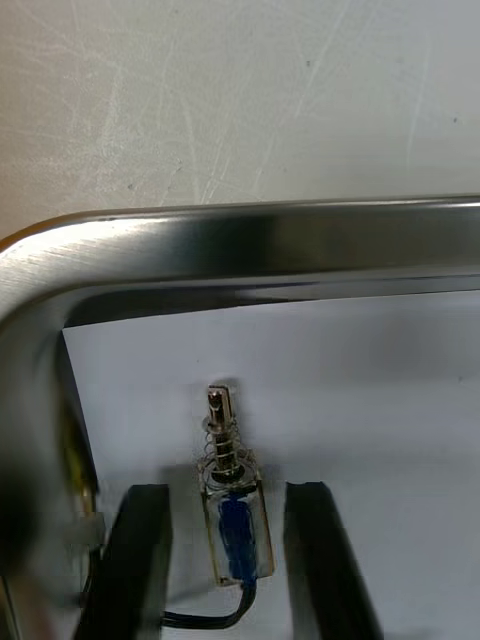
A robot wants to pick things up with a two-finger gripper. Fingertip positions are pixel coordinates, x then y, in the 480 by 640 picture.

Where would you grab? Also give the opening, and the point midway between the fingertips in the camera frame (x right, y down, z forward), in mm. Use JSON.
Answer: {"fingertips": [[164, 516], [311, 510]], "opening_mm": 40, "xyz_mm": [2, 56, 107]}

